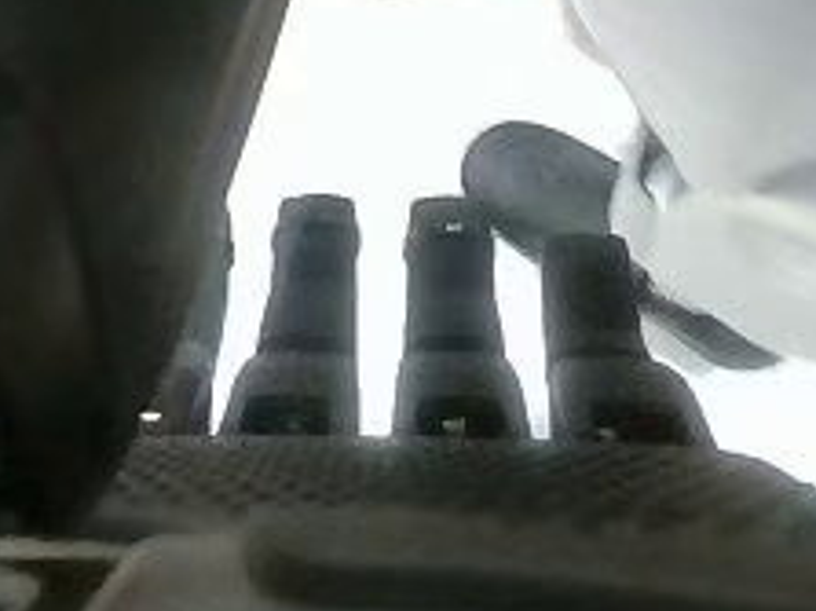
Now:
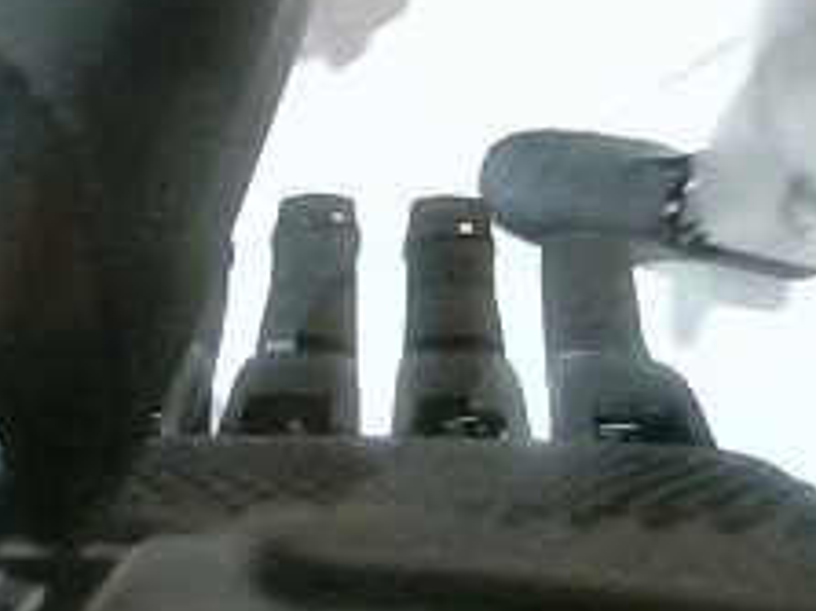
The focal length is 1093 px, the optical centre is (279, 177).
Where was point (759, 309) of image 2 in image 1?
hidden
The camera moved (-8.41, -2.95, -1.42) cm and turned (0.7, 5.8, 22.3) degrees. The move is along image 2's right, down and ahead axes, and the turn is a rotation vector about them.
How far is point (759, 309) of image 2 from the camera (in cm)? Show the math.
Match in image 1: hidden, so can't triangulate
Estimated depth ≈ 70.0 cm
